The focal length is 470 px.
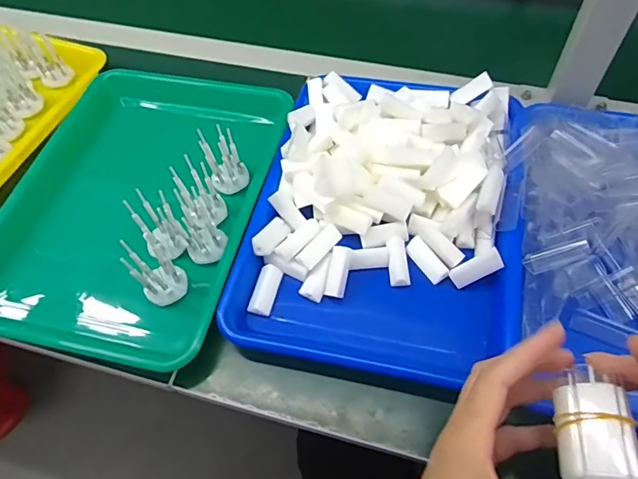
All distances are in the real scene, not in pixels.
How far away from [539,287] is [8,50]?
0.671m

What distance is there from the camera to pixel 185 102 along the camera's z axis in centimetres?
56.5

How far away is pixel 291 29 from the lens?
3.567 ft

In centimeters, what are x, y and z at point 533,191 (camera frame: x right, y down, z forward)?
(20.0, -4.4, 42.6)

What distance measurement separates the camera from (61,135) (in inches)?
21.29

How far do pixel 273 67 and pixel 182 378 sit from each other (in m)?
0.399

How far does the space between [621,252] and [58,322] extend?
1.684ft

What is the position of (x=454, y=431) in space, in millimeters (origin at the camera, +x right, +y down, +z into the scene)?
(74, 105, 250)

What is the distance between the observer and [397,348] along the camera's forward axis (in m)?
0.403

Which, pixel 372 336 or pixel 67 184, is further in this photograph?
pixel 67 184

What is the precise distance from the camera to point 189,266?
459mm

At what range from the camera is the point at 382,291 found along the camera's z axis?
16.76 inches

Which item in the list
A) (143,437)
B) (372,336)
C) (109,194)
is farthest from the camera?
(143,437)

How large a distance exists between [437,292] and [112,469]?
996mm

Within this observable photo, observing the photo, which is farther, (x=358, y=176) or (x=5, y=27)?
(x=5, y=27)

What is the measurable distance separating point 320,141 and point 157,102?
223mm

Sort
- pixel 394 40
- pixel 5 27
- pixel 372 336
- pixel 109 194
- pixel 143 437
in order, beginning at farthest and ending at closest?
pixel 143 437 > pixel 394 40 > pixel 5 27 > pixel 109 194 > pixel 372 336

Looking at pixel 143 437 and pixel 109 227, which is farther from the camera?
pixel 143 437

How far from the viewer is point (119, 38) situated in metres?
0.625

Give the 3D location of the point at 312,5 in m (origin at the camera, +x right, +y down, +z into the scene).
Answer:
(-0.014, -0.546, 1.104)

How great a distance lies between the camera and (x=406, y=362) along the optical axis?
39.7 cm

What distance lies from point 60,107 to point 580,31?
0.579 meters

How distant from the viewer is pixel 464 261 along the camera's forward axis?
0.426 metres
